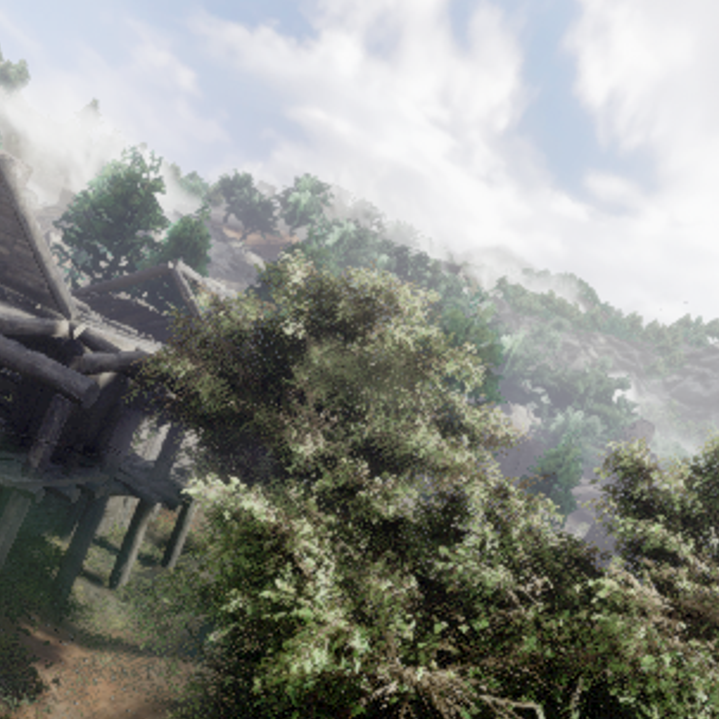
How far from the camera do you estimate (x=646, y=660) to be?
526 cm

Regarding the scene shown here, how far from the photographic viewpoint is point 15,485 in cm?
1410

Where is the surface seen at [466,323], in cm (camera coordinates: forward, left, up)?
(3305, -441, 135)

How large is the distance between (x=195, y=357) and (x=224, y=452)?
2.36 metres

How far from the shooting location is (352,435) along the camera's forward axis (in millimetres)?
15387

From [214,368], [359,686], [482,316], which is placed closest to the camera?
[359,686]

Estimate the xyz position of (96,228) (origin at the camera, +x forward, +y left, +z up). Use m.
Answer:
(45.41, 16.09, 7.75)

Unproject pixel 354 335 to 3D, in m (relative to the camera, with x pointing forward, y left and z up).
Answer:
(15.62, 0.15, 0.41)

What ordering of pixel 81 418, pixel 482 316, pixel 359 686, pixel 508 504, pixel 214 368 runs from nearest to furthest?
pixel 359 686
pixel 508 504
pixel 214 368
pixel 81 418
pixel 482 316

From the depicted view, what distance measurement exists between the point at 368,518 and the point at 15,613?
1019 centimetres

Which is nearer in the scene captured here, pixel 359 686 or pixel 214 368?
pixel 359 686

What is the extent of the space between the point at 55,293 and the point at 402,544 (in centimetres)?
1292

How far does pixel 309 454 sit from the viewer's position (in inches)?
505

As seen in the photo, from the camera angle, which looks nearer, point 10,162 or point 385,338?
point 385,338

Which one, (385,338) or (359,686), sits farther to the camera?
(385,338)

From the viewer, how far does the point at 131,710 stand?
47.3ft

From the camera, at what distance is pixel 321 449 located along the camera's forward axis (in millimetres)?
13000

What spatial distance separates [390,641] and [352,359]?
1021 cm

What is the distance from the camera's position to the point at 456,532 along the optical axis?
346 inches

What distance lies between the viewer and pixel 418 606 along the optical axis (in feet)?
24.3

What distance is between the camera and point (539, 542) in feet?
31.1

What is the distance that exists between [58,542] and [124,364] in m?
5.91

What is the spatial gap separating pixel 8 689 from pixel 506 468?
41376 millimetres
